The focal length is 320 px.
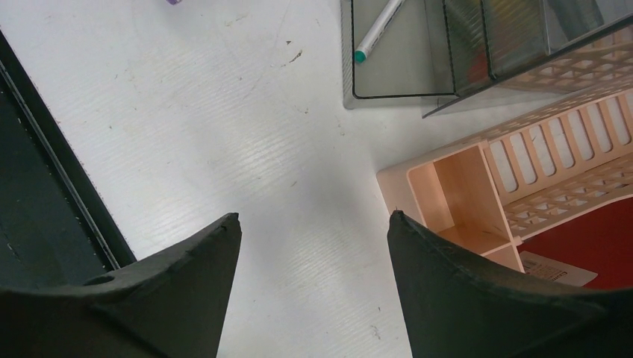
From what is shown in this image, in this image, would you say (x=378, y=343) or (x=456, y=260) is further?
(x=378, y=343)

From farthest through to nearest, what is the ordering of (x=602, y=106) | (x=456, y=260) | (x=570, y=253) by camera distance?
1. (x=602, y=106)
2. (x=570, y=253)
3. (x=456, y=260)

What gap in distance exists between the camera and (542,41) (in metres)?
0.179

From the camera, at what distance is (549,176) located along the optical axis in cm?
34.4

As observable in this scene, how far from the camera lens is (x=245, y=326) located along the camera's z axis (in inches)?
12.51

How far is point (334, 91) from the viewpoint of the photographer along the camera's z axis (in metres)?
0.326

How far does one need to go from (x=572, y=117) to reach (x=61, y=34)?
526 mm

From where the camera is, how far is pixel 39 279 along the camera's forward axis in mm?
301

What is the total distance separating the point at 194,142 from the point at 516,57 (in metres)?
0.273

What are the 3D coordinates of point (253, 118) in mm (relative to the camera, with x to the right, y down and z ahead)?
(-63, -63, 319)

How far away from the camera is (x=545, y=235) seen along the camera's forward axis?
0.336 metres

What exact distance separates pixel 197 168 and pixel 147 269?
0.804 ft

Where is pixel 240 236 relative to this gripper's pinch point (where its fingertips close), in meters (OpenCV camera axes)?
(-0.034, 0.008, 0.000)

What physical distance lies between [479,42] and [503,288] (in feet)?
0.741

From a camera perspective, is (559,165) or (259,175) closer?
(259,175)

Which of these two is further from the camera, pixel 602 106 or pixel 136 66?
pixel 602 106

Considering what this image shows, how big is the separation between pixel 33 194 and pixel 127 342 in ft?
1.092

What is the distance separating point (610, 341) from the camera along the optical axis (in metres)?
0.041

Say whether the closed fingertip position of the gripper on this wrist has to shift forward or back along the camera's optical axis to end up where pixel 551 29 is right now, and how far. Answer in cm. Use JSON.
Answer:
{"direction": "forward", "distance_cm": 2.3}

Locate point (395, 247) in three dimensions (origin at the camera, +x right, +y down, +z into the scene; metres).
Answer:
(0.033, 0.028, 0.138)

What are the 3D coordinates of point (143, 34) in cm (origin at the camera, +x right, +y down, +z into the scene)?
(-16.8, -14.3, 31.0)

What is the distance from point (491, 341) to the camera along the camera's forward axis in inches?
2.49

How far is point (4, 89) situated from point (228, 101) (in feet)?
0.676

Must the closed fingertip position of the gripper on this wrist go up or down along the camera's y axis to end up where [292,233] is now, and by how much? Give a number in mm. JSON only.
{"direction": "down", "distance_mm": 34}

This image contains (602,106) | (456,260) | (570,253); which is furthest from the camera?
(602,106)

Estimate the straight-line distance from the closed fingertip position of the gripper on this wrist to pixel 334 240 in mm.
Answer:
182

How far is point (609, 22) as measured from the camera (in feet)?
0.475
